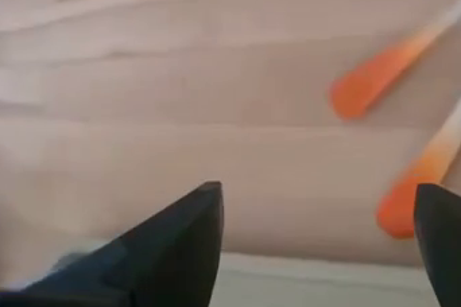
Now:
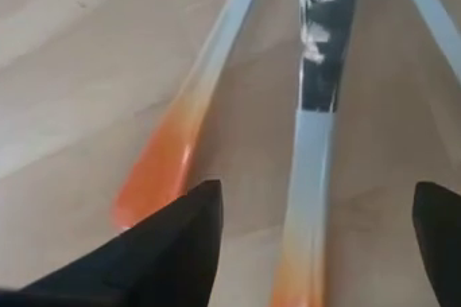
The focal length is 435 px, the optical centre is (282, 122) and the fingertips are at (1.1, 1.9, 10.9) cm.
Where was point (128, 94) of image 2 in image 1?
[375, 23]
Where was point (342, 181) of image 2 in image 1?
out of view
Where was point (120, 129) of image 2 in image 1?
[360, 42]
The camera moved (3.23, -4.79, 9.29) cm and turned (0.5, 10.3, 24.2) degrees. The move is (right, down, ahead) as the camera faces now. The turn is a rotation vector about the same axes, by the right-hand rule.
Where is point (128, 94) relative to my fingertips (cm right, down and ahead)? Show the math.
Match in image 1: (375, 23)
Lens distortion: small
Without the rotation = (375, 23) rotated by (-0.5, -10.3, -24.2) degrees = (251, 15)
Shift in x = 251 - 128 = 123 px
Pixels from centre = 251 - 282 = -31 px
Depth = (focal length · move right - pixels from centre · move ahead) / shift = (435 · 3.23 - (-31) · 9.29) / 123 = (1405.05 - (-287.99)) / 123 = 1693.04 / 123 = 13.8 cm
Right of the camera = (x - centre x) · depth / focal length = (128 - 282) · 13.8 / 435 = -4.9 cm
Down from the camera = (y - centre y) · depth / focal length = (94 - 122) · 13.8 / 435 = -0.9 cm
From the fingertips = (right, down, depth) - fingertips = (-4.9, -0.9, 13.8) - (1.1, 1.9, 10.9) = (-6.0, -2.8, 2.9) cm
Would the fingertips close on that exact spot? no
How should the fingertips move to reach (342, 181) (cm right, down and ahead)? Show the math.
Match in image 1: out of view, so can't triangulate
Estimated depth ≈ 12.0 cm
Right of the camera = (x - centre x) · depth / focal length = (342 - 282) · 12.0 / 435 = 1.7 cm
Down from the camera = (y - centre y) · depth / focal length = (181 - 122) · 12.0 / 435 = 1.6 cm
From the fingertips = (right, down, depth) - fingertips = (1.7, 1.6, 12.0) - (1.1, 1.9, 10.9) = (0.6, -0.3, 1.1) cm
Would the fingertips close on that exact spot? maybe
